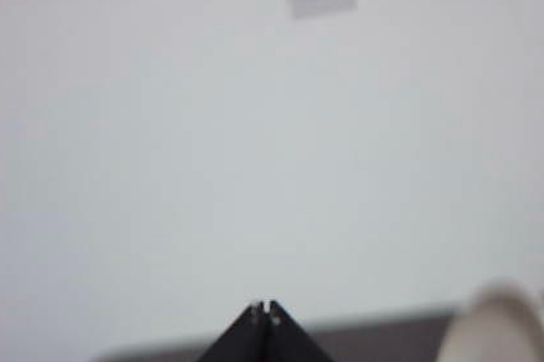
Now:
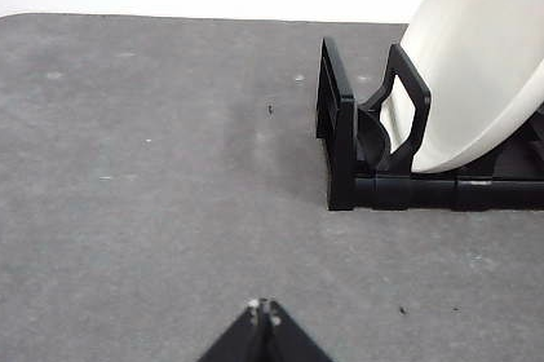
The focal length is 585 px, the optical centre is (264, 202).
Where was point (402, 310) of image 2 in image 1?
out of view
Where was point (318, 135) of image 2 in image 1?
out of view
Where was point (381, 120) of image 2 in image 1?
out of view
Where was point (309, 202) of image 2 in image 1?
out of view
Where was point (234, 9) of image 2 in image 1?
hidden
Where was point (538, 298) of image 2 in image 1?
out of view
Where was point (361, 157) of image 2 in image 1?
out of view
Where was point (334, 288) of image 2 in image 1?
out of view
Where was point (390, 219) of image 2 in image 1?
out of view
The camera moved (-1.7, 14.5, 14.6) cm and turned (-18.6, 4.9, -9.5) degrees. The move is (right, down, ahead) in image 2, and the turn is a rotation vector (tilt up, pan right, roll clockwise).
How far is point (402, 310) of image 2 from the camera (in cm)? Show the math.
Same point in image 1: out of view, so can't triangulate
Depth ≈ 30.0 cm
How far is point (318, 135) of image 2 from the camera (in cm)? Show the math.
Same point in image 1: out of view, so can't triangulate
Depth ≈ 46.3 cm
